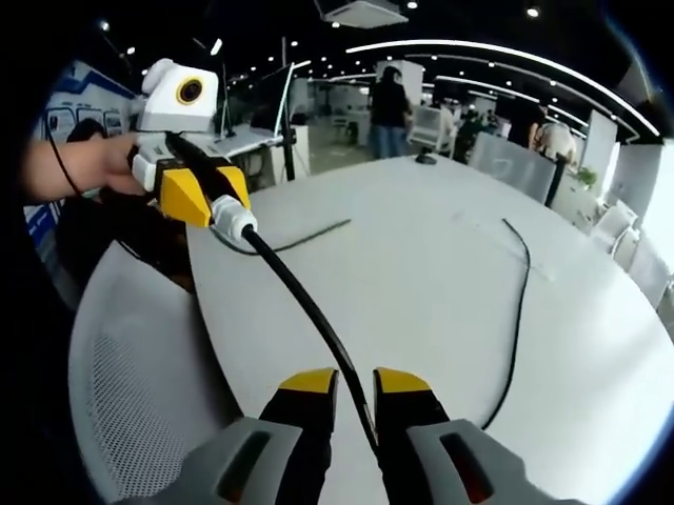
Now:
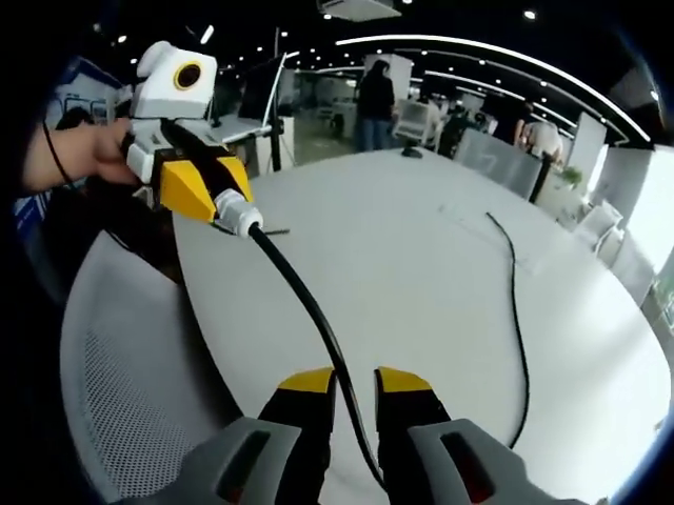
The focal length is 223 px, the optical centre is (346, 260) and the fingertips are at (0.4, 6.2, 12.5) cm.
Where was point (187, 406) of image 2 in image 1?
[193, 407]
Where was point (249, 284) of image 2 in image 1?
[259, 294]
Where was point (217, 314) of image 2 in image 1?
[226, 322]
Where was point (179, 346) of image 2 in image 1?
[188, 351]
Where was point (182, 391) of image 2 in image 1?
[188, 393]
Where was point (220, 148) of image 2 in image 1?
[221, 159]
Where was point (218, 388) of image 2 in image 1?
[223, 390]
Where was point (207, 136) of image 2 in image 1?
[209, 147]
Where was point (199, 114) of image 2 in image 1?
[203, 127]
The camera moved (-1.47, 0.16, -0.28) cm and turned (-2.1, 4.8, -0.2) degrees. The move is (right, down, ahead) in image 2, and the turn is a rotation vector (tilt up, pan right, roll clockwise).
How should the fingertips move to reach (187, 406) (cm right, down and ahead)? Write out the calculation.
Same point in image 1: (193, 407)
Lens distortion: too large to triangulate
Depth by eye ≈ 16.4 cm
Right of the camera ≈ -18.2 cm
Down from the camera ≈ 16.7 cm
Offset = (right, down, depth) − fingertips = (-18.2, 16.7, 16.4) − (0.4, 6.2, 12.5) = (-18.6, 10.5, 3.9) cm
If I closed now, would that point be between the fingertips? no
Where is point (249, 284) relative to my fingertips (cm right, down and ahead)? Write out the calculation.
Same point in image 1: (259, 294)
Lens distortion: too large to triangulate
Depth by eye ≈ 32.1 cm
Right of the camera ≈ -15.1 cm
Down from the camera ≈ 3.7 cm
Offset = (right, down, depth) − fingertips = (-15.1, 3.7, 32.1) − (0.4, 6.2, 12.5) = (-15.5, -2.5, 19.6) cm
If I closed now, would that point be between the fingertips? no
